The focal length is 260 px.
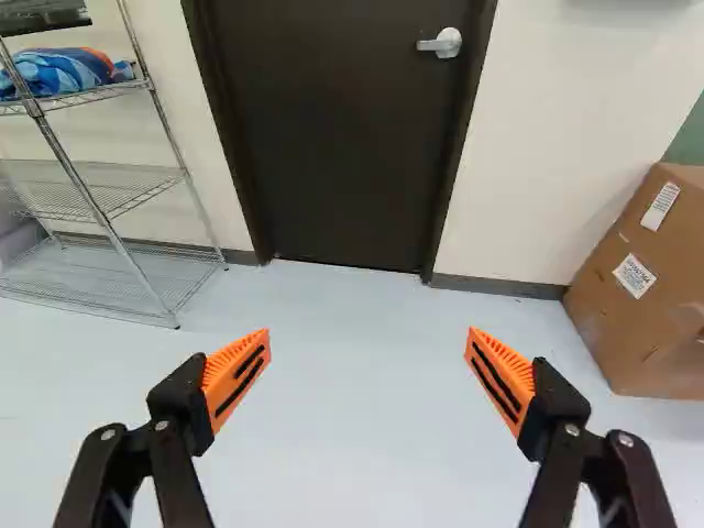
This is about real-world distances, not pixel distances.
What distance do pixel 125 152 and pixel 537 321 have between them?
2.021m

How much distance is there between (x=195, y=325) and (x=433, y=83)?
4.448 ft

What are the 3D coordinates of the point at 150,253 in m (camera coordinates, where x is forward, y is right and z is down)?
(1.527, -1.231, -0.125)

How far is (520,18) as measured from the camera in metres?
0.712

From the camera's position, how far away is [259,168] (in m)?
1.207

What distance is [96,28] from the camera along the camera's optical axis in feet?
2.861

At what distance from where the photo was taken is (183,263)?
57.72 inches

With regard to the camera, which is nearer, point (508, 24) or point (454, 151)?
point (508, 24)

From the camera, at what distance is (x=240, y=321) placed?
1.178 metres

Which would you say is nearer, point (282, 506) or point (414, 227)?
point (282, 506)

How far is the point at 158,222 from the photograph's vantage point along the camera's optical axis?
1.406 m

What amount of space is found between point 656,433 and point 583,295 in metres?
0.533

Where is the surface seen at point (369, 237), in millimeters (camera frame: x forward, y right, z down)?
(1343, 42, -194)

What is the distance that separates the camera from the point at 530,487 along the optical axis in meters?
0.741

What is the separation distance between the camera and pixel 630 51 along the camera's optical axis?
70.8 cm

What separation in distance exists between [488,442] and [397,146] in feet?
3.624

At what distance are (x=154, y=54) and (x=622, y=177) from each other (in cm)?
177.0

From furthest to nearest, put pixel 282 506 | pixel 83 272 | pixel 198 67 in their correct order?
pixel 83 272 → pixel 198 67 → pixel 282 506

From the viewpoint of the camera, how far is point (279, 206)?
1.316m

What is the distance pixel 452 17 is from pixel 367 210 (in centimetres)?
71.7

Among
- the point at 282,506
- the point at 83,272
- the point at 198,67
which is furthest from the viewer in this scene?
the point at 83,272

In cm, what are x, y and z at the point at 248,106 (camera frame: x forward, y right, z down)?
(104.6, -45.1, -67.7)

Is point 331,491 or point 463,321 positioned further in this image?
point 463,321
